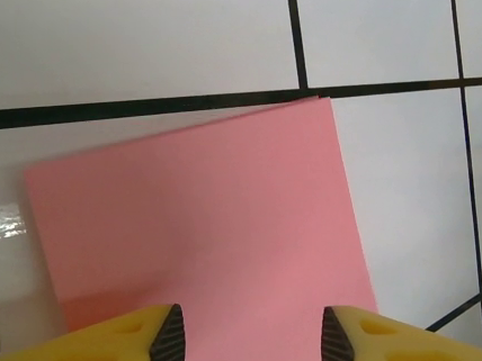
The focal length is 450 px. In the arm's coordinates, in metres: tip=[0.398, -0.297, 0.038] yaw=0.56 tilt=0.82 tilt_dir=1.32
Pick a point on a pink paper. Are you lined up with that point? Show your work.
Pink paper: pixel (222, 219)
Spot straight below the gripper: (186, 300)
Gap right in the image ≈ 0.011 m
Gap up in the image ≈ 0.021 m
Image right, in the arm's axes = (cos(yaw), sin(yaw)) = (cos(0.56), sin(0.56)) = (0.847, 0.531)
Image up, in the arm's axes = (-sin(yaw), cos(yaw)) = (-0.531, 0.847)
Move = gap right × image right + gap up × image up = 0.011 × (0.847, 0.531) + 0.021 × (-0.531, 0.847) = (-0.002, 0.024) m
Goal = tip + move = (0.398, -0.297) + (-0.002, 0.024) = (0.396, -0.273) m
Distance to move = √((-0.002)² + 0.024²) = 0.024 m
Lined up (within 0.02 m)? 0.024 ≥ 0.02, so no
